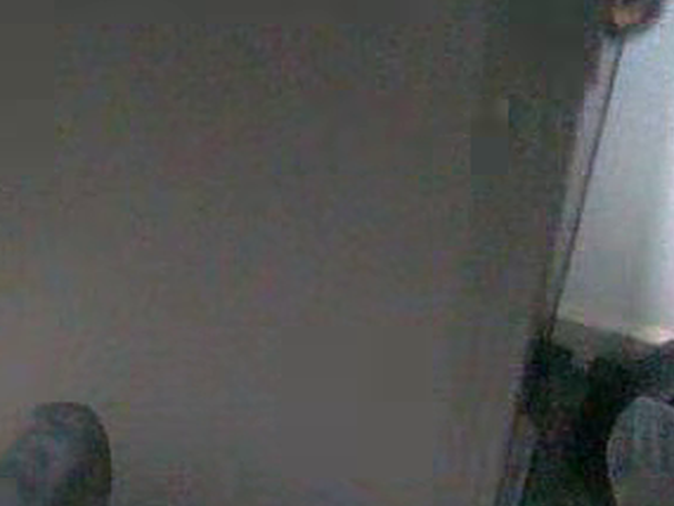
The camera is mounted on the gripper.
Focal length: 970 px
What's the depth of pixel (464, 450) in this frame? 418 millimetres.
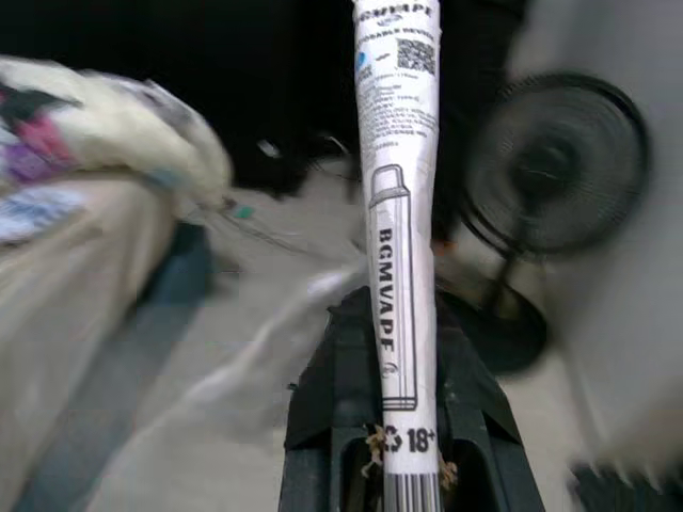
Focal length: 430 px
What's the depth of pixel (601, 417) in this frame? 826 millimetres.
